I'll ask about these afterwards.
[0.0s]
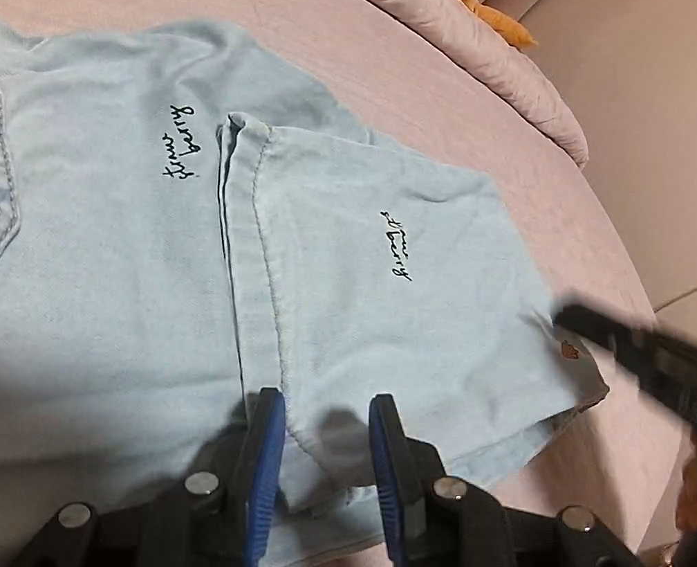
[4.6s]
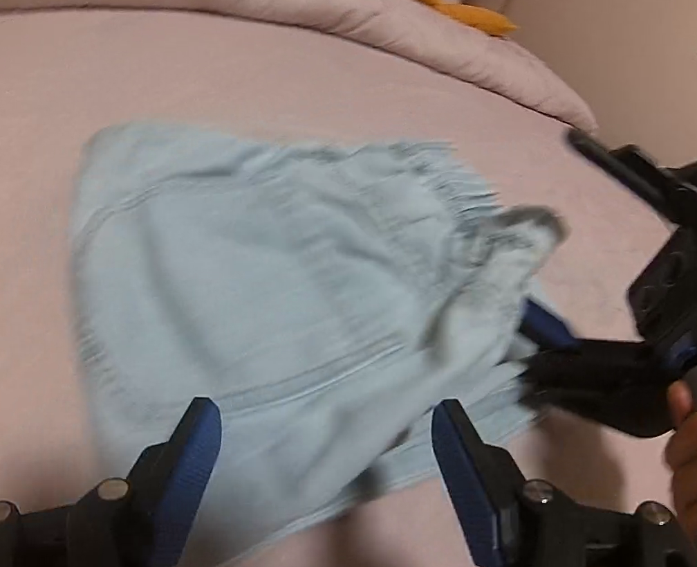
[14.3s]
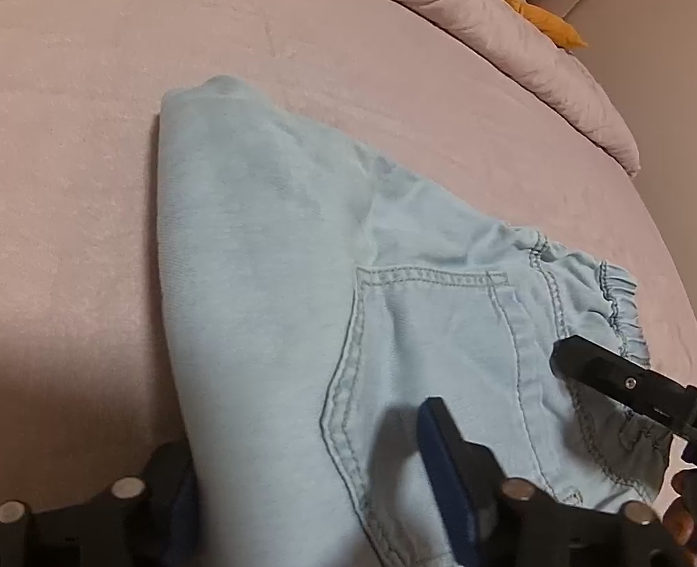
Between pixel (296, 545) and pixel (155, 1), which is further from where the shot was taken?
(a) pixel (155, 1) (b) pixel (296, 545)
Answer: (a) pixel (155, 1)
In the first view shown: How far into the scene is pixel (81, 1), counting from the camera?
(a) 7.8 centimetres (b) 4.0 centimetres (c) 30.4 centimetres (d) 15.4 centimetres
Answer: (d) 15.4 centimetres
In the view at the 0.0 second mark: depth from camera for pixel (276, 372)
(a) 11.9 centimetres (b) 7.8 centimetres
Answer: (a) 11.9 centimetres
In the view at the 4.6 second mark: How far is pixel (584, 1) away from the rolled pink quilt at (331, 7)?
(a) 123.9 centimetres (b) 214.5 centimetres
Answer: (a) 123.9 centimetres
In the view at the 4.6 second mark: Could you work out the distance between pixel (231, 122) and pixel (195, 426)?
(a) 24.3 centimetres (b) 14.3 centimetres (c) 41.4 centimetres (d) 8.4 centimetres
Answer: (a) 24.3 centimetres
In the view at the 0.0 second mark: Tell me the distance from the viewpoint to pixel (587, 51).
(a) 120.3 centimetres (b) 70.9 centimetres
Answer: (a) 120.3 centimetres
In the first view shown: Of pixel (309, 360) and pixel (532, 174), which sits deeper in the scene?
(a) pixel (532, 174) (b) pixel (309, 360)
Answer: (a) pixel (532, 174)
